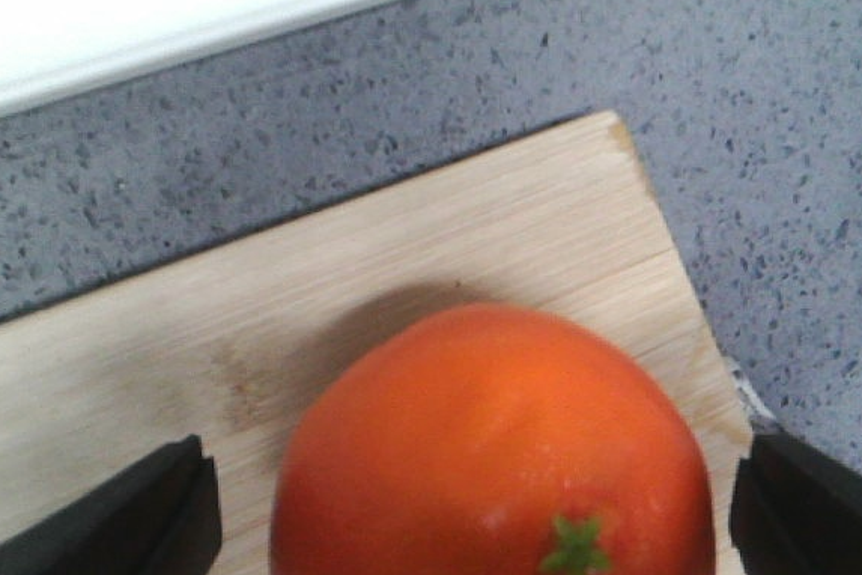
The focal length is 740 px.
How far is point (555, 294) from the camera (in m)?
0.158
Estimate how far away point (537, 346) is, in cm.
11.0
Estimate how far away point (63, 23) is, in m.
0.152
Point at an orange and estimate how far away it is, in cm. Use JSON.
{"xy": [494, 521], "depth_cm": 9.7}
